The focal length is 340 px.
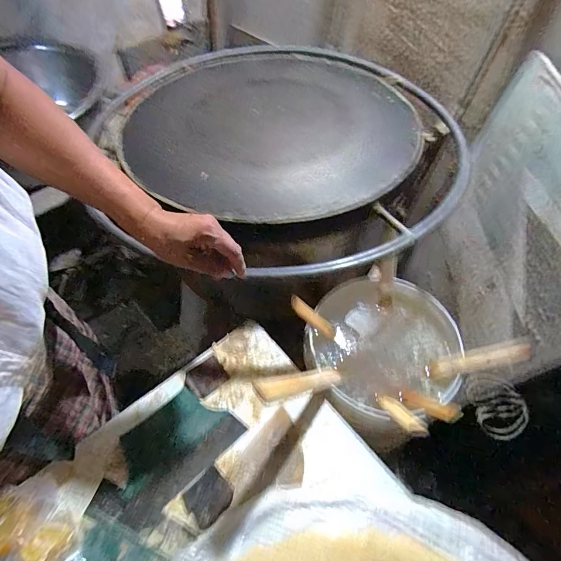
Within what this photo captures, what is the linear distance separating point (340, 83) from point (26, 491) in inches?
39.52

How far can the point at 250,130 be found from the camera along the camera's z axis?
74.1 centimetres

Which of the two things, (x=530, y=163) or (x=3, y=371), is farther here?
(x=530, y=163)

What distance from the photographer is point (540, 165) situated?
67.1cm

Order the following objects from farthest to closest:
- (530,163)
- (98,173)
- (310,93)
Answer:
(310,93) > (530,163) > (98,173)

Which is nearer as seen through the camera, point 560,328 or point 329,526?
point 329,526

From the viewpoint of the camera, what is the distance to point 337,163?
657 millimetres

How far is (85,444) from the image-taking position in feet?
1.759

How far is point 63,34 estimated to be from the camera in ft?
3.645

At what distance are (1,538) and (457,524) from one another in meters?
0.587

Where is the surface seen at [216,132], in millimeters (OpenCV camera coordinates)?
(-136, -318, 730)

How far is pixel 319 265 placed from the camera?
531 millimetres

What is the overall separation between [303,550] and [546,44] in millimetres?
1137

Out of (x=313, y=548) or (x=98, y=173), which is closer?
(x=98, y=173)

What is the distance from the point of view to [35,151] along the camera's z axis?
364mm

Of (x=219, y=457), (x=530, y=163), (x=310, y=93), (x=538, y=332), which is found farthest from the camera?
(x=310, y=93)

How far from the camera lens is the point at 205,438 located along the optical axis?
1.798 feet

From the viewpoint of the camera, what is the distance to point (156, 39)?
137.6 cm

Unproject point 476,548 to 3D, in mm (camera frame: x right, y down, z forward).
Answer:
(255, 349, 442)

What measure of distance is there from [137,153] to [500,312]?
81.9 cm

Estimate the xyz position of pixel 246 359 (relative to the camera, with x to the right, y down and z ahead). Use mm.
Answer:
(-62, 146, 630)

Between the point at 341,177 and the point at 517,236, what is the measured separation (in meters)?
0.394

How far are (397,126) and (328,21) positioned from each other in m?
0.637
